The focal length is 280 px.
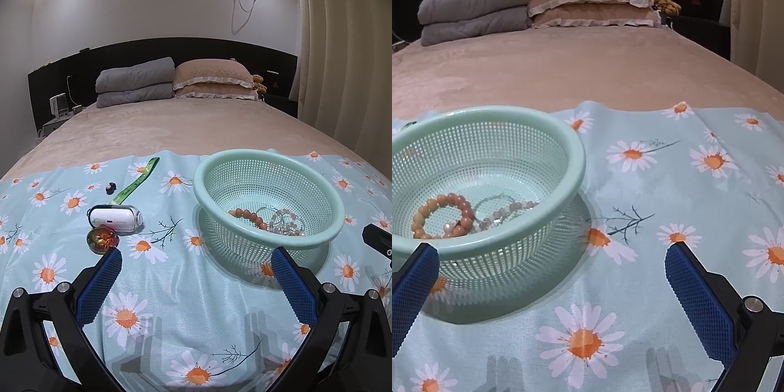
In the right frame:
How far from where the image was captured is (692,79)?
57.8 cm

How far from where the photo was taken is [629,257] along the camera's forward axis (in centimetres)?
23.7

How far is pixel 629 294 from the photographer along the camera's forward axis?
20.8cm

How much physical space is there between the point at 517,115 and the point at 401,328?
0.846 ft

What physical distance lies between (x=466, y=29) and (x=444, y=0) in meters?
0.229

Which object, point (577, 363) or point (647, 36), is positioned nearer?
point (577, 363)

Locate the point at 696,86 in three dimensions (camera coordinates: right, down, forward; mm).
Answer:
(242, -226, 545)

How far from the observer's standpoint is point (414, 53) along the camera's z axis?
0.999 metres

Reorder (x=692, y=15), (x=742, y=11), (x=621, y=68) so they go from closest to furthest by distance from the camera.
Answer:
(x=621, y=68)
(x=742, y=11)
(x=692, y=15)

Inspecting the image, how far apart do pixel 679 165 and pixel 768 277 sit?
17.0 centimetres

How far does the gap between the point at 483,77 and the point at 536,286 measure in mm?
542

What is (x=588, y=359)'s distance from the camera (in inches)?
6.65

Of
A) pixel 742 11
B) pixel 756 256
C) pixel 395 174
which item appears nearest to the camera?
pixel 756 256

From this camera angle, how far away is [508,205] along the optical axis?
0.282 meters

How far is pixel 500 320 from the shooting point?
0.609 feet

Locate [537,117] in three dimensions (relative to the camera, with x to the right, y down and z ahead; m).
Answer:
(-0.051, -0.080, 0.277)

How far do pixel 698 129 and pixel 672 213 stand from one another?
0.166 metres

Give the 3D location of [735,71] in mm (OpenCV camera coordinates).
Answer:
(450, -346, 696)

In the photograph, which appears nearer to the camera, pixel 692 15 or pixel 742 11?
pixel 742 11

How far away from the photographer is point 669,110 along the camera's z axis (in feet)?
1.421

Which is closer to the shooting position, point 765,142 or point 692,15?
point 765,142

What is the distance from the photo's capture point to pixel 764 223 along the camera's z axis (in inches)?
9.61

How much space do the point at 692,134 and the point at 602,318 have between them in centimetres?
28.3
